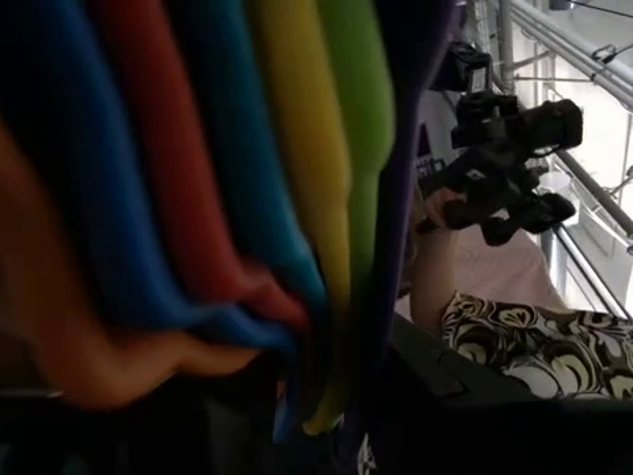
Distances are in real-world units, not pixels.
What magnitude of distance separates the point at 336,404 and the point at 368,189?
0.046 metres

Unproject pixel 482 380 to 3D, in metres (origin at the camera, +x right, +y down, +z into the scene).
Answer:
(0.025, 0.021, 0.066)

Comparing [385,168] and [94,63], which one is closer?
[94,63]

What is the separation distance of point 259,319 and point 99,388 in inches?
0.95

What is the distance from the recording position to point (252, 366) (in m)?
0.067

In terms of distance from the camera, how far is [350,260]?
0.070 meters

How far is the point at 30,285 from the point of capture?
45 millimetres

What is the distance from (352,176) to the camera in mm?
61

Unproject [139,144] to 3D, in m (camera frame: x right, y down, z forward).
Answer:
(-0.020, -0.010, 0.046)

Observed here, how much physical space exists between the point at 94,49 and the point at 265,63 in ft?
0.060

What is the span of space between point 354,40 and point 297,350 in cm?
4.9

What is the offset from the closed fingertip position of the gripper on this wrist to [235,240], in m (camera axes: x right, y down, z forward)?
(-0.011, -0.020, -0.053)

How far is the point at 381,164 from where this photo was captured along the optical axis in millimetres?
61

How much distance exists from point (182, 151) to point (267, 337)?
1.27 inches

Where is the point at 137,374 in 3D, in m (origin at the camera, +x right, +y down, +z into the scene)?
(-0.023, 0.018, 0.053)

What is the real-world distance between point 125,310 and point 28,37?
31 mm

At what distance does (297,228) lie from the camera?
0.060 metres

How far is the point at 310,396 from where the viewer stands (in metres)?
0.083

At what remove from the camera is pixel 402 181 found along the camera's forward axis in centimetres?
6.4

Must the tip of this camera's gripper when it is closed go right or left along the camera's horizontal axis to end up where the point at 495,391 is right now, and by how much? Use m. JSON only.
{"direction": "right", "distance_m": 0.025}

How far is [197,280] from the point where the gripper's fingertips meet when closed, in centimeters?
6.0

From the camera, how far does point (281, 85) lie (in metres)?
0.050
